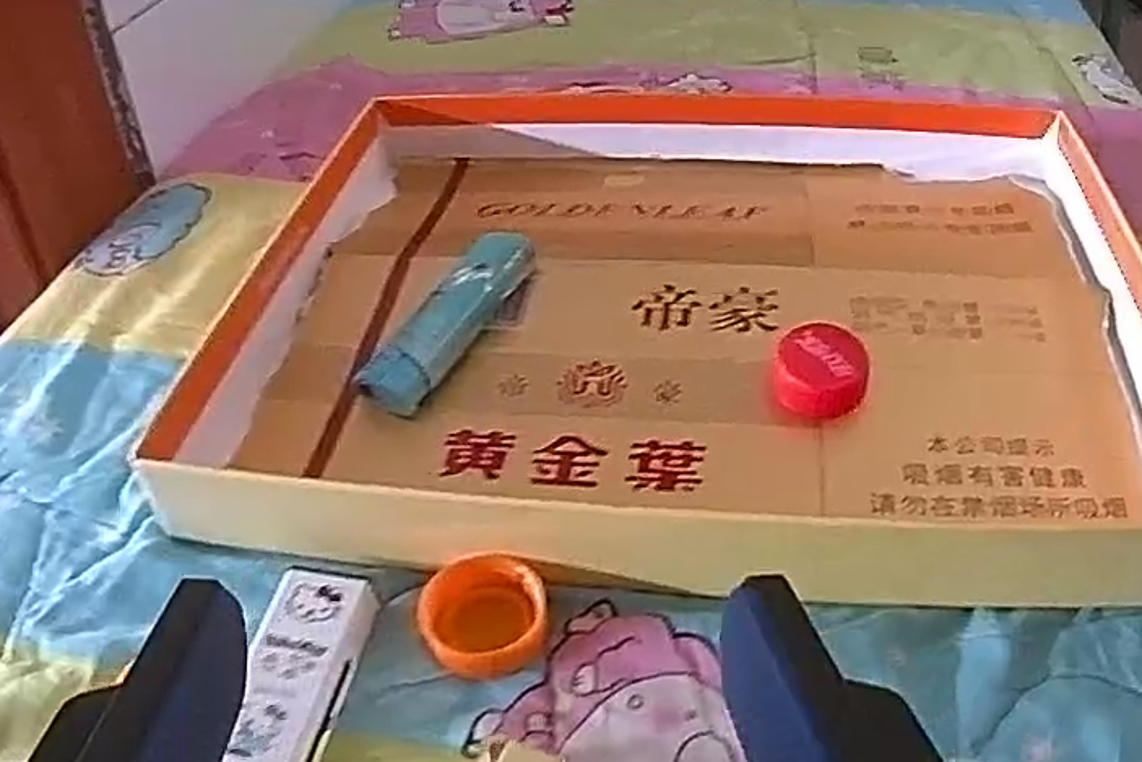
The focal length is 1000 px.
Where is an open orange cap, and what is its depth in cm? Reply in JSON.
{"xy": [481, 610], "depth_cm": 24.4}
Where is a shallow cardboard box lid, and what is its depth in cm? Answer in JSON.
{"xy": [665, 528], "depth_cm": 22.8}
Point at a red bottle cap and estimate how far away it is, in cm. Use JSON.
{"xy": [822, 371], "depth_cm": 28.2}
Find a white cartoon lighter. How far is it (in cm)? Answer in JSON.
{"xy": [286, 715], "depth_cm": 21.8}
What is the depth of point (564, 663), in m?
0.233
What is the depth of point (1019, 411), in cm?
27.3
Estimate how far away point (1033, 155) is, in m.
0.369
